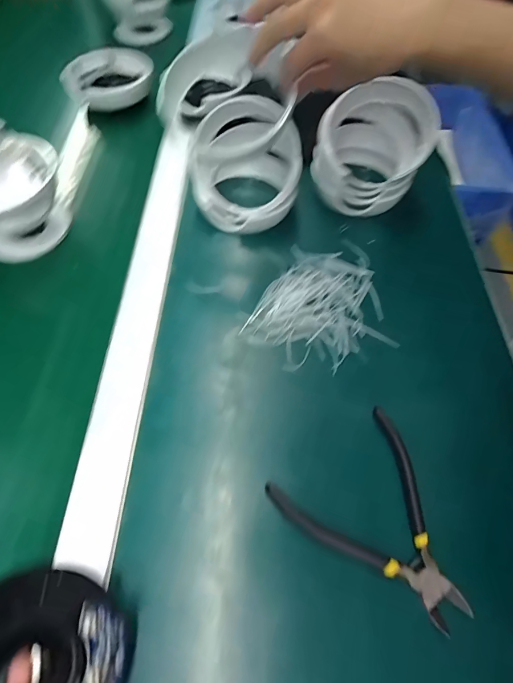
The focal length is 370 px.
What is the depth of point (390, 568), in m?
0.28
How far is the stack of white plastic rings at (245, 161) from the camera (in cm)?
42.8
